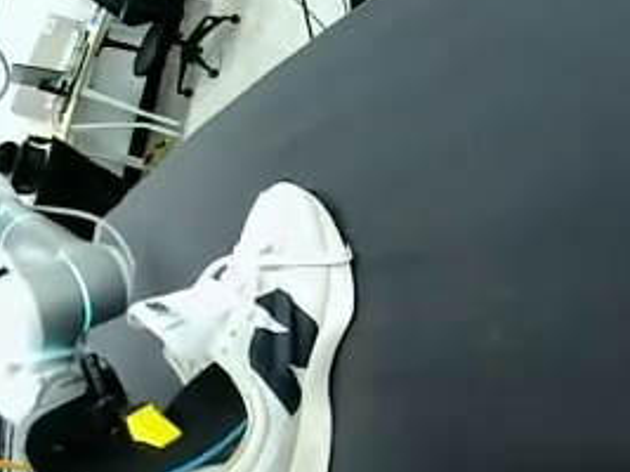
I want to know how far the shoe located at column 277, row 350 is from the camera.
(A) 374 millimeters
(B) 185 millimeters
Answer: A
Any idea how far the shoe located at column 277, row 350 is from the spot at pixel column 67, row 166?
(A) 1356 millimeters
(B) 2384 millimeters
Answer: B
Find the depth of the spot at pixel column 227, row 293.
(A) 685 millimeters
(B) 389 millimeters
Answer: B
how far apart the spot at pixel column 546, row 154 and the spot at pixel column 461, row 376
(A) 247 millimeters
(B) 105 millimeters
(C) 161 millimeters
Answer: C
